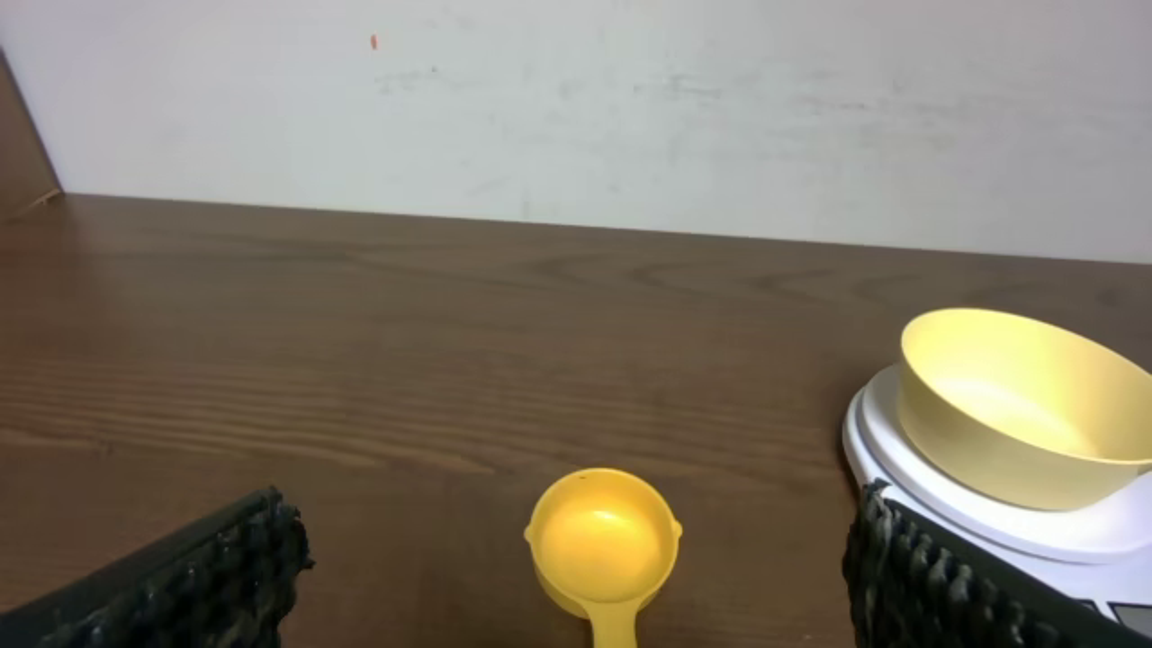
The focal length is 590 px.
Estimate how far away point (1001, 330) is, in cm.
32.6
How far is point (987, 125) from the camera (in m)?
0.549
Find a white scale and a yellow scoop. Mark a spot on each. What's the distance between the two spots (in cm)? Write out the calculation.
White scale: pixel (1082, 548), depth ≈ 25.9 cm
Yellow scoop: pixel (602, 533), depth ≈ 27.5 cm
Difference across the image ≈ 21.5 cm
Depth difference = 27.5 - 25.9 = 1.6 cm
Total distance = √(difference across the image² + depth difference²) = √(21.5² + 1.6²) = 21.6 cm
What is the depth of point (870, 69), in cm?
52.8
